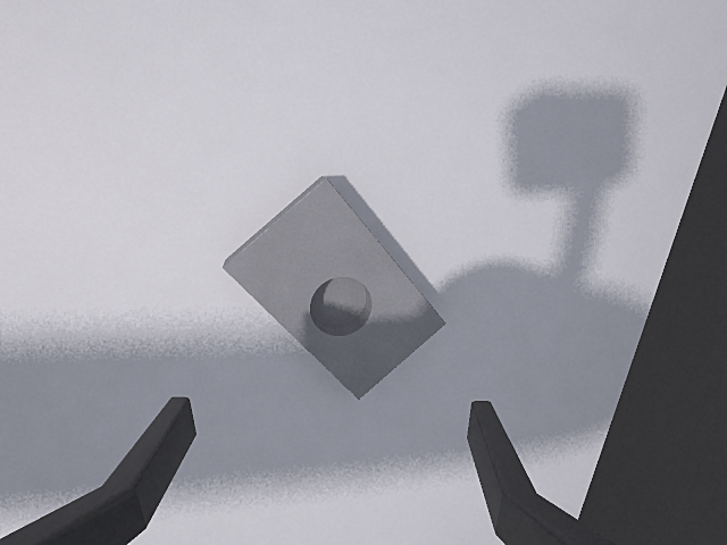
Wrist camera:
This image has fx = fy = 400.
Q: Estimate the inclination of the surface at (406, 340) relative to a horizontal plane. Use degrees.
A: 0°
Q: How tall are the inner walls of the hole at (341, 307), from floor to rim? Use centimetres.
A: 1.1 centimetres
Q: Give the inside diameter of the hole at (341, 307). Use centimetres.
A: 2.8 centimetres
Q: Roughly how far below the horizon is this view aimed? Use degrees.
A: 70°
